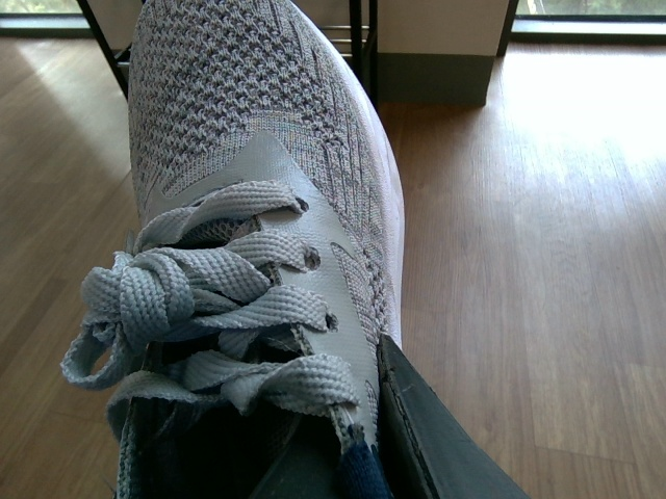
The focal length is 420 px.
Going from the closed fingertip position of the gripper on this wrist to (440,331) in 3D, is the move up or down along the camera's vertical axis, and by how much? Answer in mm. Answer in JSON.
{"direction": "down", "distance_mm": 92}

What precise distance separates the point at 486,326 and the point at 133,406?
60.3 cm

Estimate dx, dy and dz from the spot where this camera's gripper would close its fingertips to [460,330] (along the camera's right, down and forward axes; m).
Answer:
(0.181, 0.090, 0.513)

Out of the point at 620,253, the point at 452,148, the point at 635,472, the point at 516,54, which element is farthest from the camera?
the point at 516,54

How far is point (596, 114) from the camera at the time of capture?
94.6 cm

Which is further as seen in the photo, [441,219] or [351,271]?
[441,219]

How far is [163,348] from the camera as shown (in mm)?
78

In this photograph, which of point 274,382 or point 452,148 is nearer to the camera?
point 274,382

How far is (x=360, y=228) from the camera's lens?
0.347 ft

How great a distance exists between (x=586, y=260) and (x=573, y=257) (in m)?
0.019

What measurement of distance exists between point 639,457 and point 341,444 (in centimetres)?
60.5

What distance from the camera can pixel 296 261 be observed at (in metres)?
0.078

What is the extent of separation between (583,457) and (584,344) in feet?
0.525

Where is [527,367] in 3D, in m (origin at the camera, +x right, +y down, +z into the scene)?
(0.269, 0.157, 0.572)

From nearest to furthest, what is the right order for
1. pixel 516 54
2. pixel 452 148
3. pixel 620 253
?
pixel 620 253
pixel 452 148
pixel 516 54

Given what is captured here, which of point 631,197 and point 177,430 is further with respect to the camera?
point 631,197

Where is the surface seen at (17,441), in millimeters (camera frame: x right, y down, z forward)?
(-439, 261, 571)

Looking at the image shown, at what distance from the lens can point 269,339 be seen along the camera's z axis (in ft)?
0.238

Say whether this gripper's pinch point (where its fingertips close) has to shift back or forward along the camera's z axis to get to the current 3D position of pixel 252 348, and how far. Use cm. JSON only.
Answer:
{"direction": "back", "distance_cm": 2.6}

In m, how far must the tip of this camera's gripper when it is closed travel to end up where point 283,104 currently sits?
0.069

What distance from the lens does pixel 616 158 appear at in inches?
33.27

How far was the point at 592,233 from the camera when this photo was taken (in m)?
0.720

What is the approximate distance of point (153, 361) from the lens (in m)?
0.079

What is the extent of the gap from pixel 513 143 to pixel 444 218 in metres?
0.284

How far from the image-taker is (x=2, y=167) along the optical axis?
96.2 cm

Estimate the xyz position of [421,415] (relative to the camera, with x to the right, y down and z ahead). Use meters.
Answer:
(0.015, 0.027, 0.068)

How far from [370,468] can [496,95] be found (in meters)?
1.123
